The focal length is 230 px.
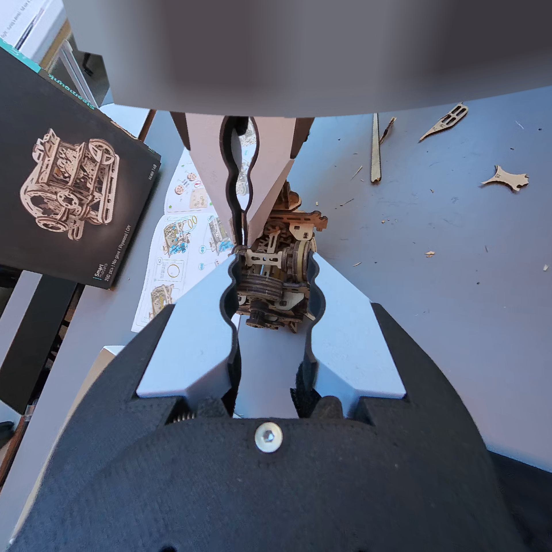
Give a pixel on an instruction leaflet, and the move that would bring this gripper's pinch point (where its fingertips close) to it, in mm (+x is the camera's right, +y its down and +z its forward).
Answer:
(179, 239), offset (-117, -31, 129)

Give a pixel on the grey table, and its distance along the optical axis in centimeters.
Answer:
[433,268], 18.6 centimeters

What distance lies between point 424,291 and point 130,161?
363 millimetres

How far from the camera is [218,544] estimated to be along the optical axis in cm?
3.8

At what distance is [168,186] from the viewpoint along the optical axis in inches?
12.83

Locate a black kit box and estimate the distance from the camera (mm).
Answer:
(68, 179), 254 mm

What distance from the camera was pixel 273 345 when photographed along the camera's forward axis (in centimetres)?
21.2

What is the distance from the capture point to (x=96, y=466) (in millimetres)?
49

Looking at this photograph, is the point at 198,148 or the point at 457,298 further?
the point at 457,298

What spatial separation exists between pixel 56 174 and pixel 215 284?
0.273 m

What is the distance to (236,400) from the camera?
0.689 ft

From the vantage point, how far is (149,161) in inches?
12.43

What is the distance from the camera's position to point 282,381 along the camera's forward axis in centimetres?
20.1

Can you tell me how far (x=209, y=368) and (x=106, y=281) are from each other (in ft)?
0.966

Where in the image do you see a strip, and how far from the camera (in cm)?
(375, 149), 22.8 cm

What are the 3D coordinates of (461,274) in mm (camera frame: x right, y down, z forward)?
(143, -1, 178)

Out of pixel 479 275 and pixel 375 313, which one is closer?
pixel 375 313

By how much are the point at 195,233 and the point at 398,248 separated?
0.712 ft

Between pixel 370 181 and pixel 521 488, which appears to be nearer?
pixel 521 488

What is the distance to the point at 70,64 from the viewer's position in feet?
1.099

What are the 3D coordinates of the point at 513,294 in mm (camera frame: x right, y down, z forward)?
(168, 13, 164)
